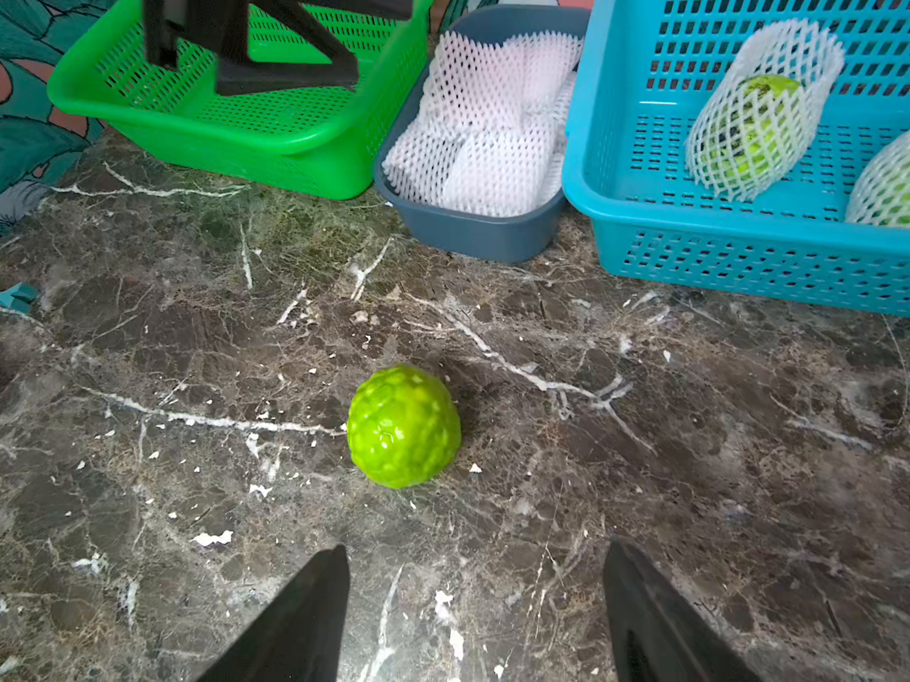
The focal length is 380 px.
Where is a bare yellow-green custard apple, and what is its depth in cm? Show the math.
Pixel: (404, 420)
Opposite edges: (348, 442), (455, 410)
Span in pixels = √((455 - 348)² + (442 - 410)²) = 112 px
Real span ≈ 6.9 cm
Distance = focal length · real span / span in pixels = 380 · 6.9 / 112 = 23.4 cm
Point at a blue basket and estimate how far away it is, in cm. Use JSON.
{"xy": [628, 138], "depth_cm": 36.7}
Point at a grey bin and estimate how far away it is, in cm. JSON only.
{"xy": [511, 240], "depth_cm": 30.0}
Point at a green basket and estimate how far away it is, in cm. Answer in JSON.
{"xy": [298, 140], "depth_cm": 29.7}
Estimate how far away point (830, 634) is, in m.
0.215
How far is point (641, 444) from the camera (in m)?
0.268
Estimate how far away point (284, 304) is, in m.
0.361
